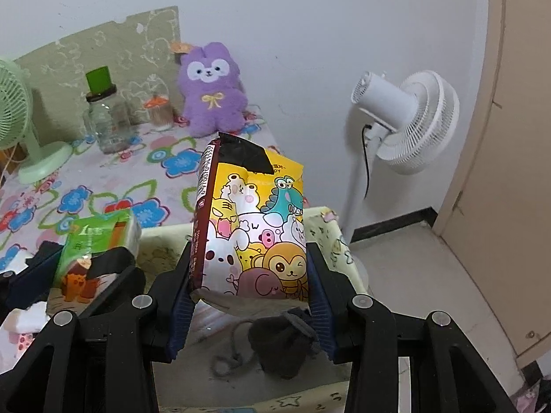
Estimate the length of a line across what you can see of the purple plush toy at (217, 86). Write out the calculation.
Real span ≈ 13.6 cm
Endpoints: (180, 92), (242, 83)
Apparent span = √((242 − 180)² + (92 − 83)²) = 63 px
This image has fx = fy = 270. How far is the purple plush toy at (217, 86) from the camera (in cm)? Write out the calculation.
Distance = focal length × real span ÷ apparent span = 270 × 13.6 ÷ 63 = 58.3 cm
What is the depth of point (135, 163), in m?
0.497
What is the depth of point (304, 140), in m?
0.789
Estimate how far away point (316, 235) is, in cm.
23.3
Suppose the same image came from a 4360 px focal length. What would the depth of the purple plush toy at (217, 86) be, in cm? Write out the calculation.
Distance = focal length × real span ÷ apparent span = 4360 × 13.6 ÷ 63 = 941.2 cm
